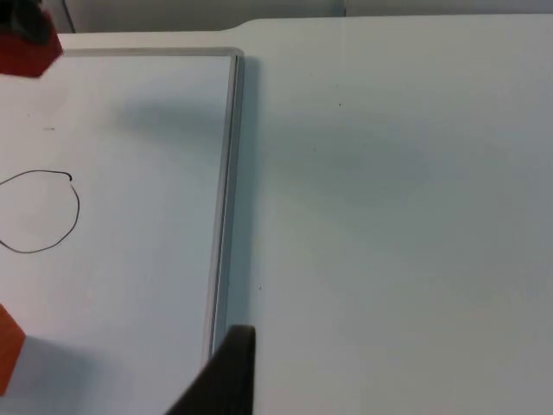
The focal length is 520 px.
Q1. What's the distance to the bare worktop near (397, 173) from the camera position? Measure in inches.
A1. 20.9in.

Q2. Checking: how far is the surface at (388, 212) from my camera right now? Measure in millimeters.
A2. 496mm.

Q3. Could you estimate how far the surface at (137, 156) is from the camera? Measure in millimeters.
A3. 545mm.

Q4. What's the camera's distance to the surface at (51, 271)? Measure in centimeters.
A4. 45.5cm.

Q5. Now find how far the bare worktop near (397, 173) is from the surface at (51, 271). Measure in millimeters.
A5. 336mm.

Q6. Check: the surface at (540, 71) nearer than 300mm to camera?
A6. No.

